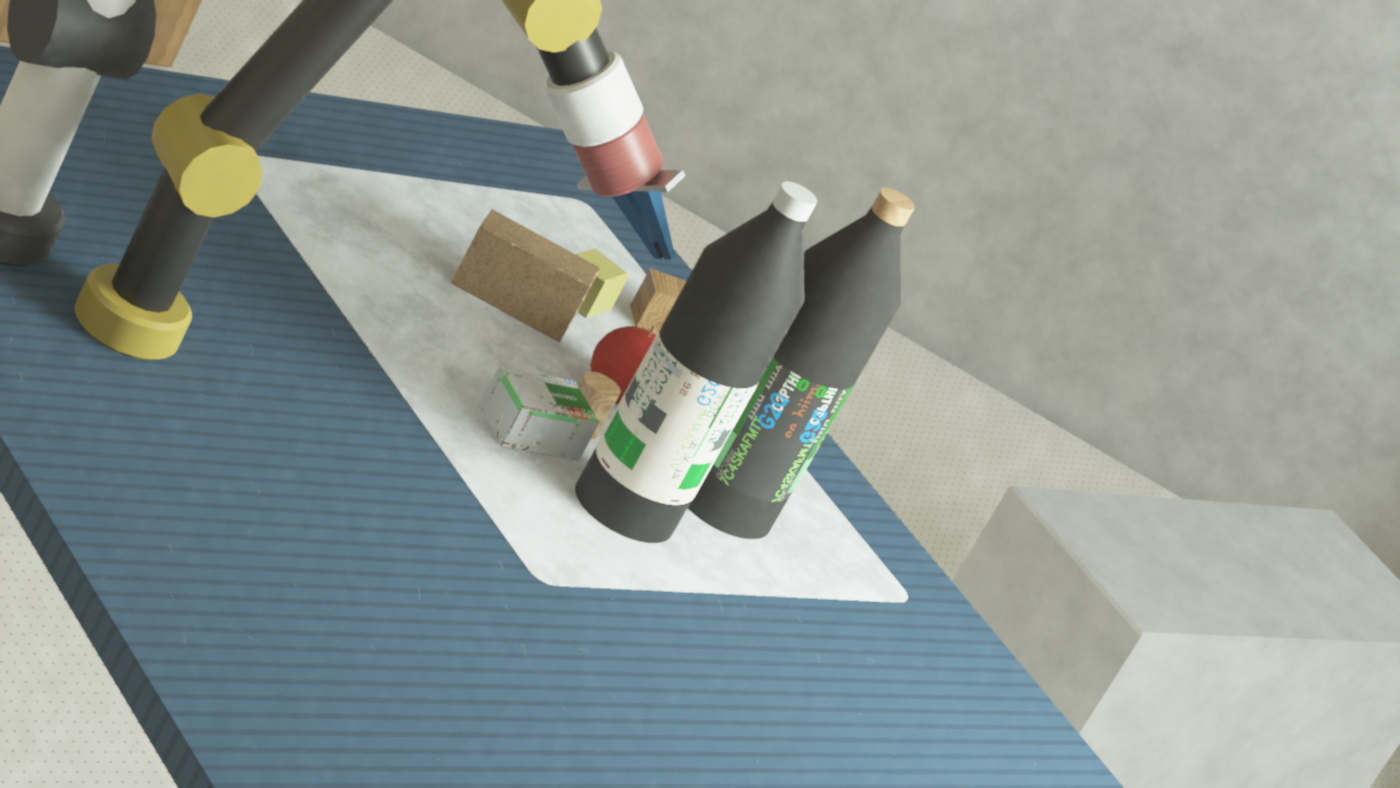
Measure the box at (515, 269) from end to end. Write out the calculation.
True span: about 10.7 cm
Edges: (470, 245), (580, 305)
Span in the image = sqrt((580 - 470)^2 + (305 - 245)^2) = 125 px
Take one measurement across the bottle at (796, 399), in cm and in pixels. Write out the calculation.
True span: about 31.9 cm
Edges: (735, 536), (892, 189)
Span in the image = sqrt((892 - 735)^2 + (536 - 189)^2) = 381 px
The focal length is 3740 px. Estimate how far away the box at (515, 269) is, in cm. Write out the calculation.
Distance = focal length * true span / span in the image = 3740 * 10.7 / 125 = 320.1 cm
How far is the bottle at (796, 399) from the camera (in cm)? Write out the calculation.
Distance = focal length * true span / span in the image = 3740 * 31.9 / 381 = 313.1 cm
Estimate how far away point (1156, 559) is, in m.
4.25
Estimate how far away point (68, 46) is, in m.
2.78
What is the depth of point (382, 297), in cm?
311.0
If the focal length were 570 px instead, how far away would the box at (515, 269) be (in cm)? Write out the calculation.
Distance = focal length * true span / span in the image = 570 * 10.7 / 125 = 48.8 cm
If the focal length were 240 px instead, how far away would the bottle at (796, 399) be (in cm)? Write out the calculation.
Distance = focal length * true span / span in the image = 240 * 31.9 / 381 = 20.1 cm
